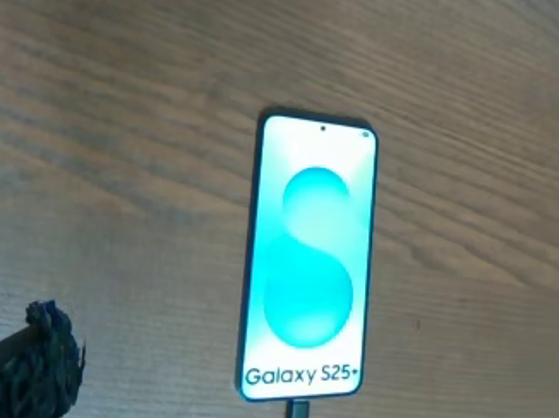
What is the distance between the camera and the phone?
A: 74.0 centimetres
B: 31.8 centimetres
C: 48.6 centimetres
B
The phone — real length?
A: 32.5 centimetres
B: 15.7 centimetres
B
